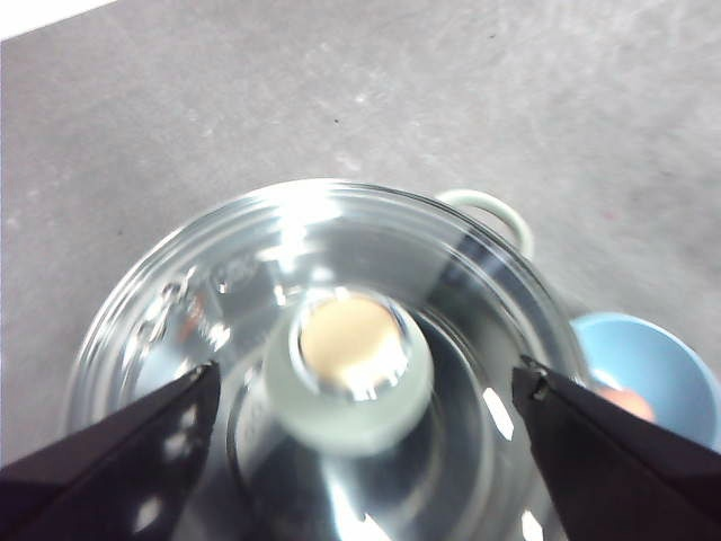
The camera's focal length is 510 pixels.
Is it the case that point (151, 342) is closer to the camera than the knob at (349, 369)? Write 1 for yes and 0 for no. 0
Any idea how far the knob at (349, 369) is from point (151, 342)? Use centimeters. 13.1 centimeters
What's the as-the-crow-flies distance from point (638, 170) to point (530, 216)? Use centimeters. 12.8 centimeters
